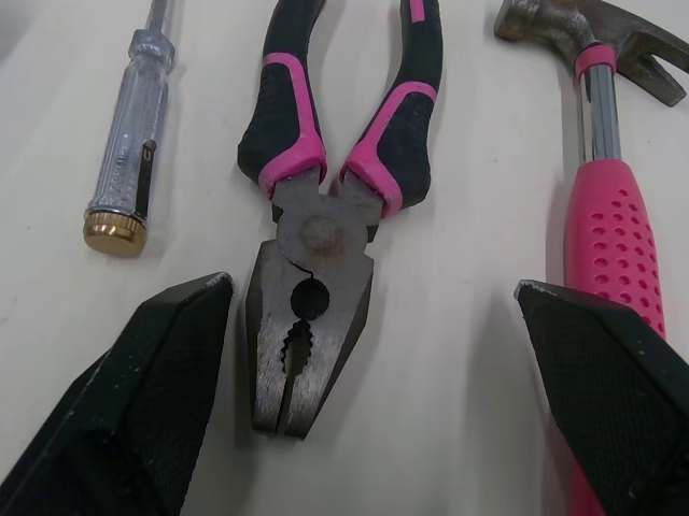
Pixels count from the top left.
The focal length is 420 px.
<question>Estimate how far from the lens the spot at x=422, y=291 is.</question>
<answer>Maybe 0.106m.</answer>
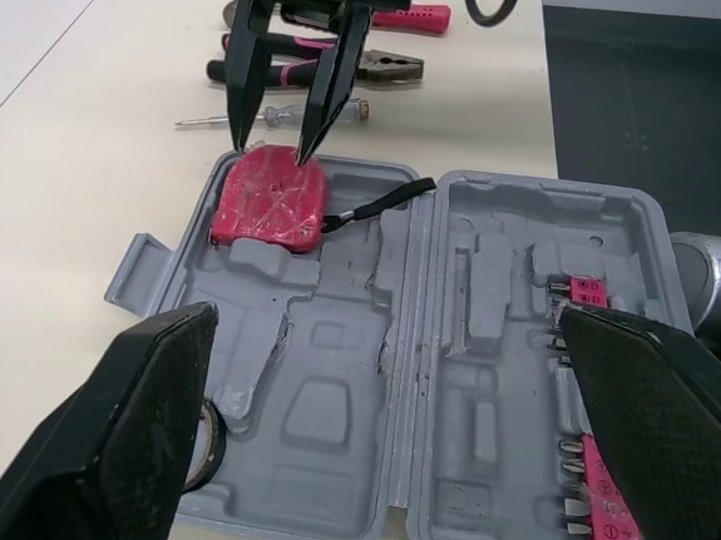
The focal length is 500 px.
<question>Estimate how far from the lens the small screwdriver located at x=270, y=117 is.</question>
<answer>Maybe 0.331m.</answer>
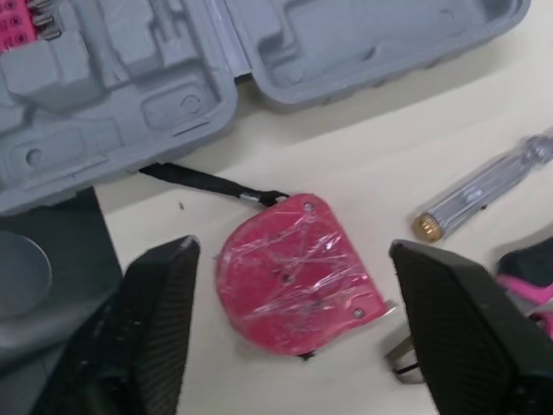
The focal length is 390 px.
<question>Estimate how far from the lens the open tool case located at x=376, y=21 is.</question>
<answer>Maybe 0.171m.</answer>
